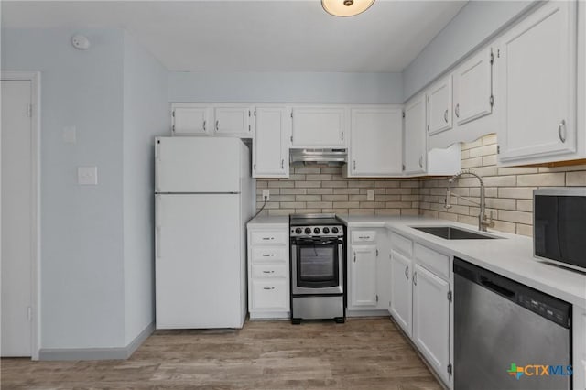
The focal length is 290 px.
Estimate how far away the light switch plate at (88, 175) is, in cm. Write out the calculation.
Edge pixels: (77, 175), (97, 175)
Physical span ≈ 16.1 cm
Span in the image = 97 - 77 = 20 px
Distance from the camera = focal length * physical span / span in the image = 290 * 16.1 / 20 = 233.4 cm
